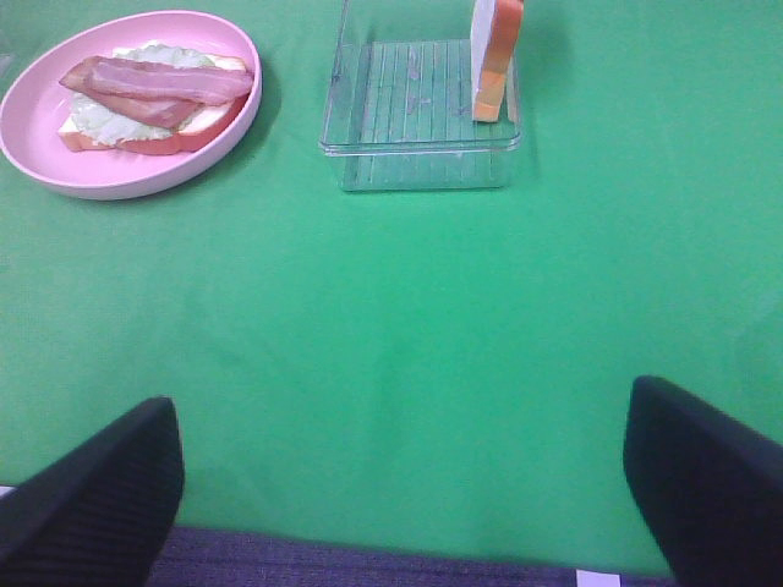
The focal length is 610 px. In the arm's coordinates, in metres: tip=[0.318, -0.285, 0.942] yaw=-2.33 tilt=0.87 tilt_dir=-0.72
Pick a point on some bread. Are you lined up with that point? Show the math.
Bread: pixel (491, 36)
Where the gripper would land if it went straight down: (402, 539)
Offset right in the image ≈ 0.061 m
Offset up in the image ≈ 0.294 m
Image right, in the arm's axes = (cos(yaw), sin(yaw)) = (cos(-2.33), sin(-2.33)) = (-0.688, -0.725)
Image up, in the arm's axes = (-sin(yaw), cos(yaw)) = (0.725, -0.688)
Move = offset right × image right + offset up × image up = 0.061 × (-0.688, -0.725) + 0.294 × (0.725, -0.688) = (0.171, -0.246) m
Goal = tip + move = (0.318, -0.285) + (0.171, -0.246) = (0.489, -0.531) m
Length of the move = √(0.171² + (-0.246)²) = 0.300 m
Lined up (within 0.02 m)? 0.300 ≥ 0.02, so no
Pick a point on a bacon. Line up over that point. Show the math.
Bacon: pixel (213, 86)
Where the gripper would land if it went straight down: (402, 539)
Offset right in the image ≈ -0.139 m
Offset up in the image ≈ 0.319 m
Image right, in the arm's axes = (cos(yaw), sin(yaw)) = (cos(-2.33), sin(-2.33)) = (-0.688, -0.725)
Image up, in the arm's axes = (-sin(yaw), cos(yaw)) = (0.725, -0.688)
Move = offset right × image right + offset up × image up = -0.139 × (-0.688, -0.725) + 0.319 × (0.725, -0.688) = (0.327, -0.119) m
Goal = tip + move = (0.318, -0.285) + (0.327, -0.119) = (0.645, -0.404) m
Length of the move = √(0.327² + (-0.119)²) = 0.348 m
Lined up before the move (within 0.02 m)? 0.348 ≥ 0.02, so no
